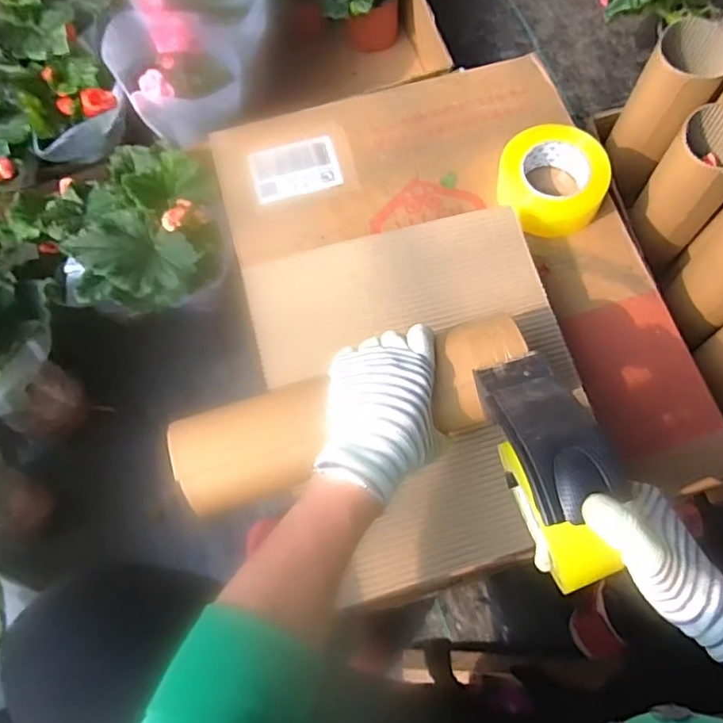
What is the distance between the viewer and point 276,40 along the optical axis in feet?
3.606

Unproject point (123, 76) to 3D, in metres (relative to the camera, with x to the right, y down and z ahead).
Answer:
(-0.340, -0.414, 0.922)

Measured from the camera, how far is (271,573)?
0.380 metres

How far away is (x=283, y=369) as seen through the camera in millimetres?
630

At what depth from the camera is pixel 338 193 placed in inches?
30.87

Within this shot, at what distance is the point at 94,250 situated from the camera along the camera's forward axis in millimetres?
825

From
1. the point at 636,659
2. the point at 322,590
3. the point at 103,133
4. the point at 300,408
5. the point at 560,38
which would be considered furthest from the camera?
the point at 560,38

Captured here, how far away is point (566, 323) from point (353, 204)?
311 millimetres

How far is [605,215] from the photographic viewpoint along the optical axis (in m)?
0.712

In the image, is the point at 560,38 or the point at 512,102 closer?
the point at 512,102

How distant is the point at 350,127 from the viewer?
823mm

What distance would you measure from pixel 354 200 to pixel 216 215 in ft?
0.659

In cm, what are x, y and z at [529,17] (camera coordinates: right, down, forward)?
(34.9, -70.8, 119.8)

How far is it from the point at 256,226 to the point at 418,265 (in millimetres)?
231

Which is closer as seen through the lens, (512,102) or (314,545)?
(314,545)

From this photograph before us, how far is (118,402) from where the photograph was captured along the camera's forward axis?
39.26 inches

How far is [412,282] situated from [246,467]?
25.9 centimetres

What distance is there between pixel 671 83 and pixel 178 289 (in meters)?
0.700

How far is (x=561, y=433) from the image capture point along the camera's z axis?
396 mm

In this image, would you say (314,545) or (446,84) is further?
(446,84)

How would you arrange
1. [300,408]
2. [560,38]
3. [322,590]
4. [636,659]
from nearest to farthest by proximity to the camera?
1. [322,590]
2. [300,408]
3. [636,659]
4. [560,38]

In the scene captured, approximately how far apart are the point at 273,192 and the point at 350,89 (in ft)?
1.856

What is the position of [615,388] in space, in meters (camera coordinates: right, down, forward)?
(0.295, 0.032, 0.664)
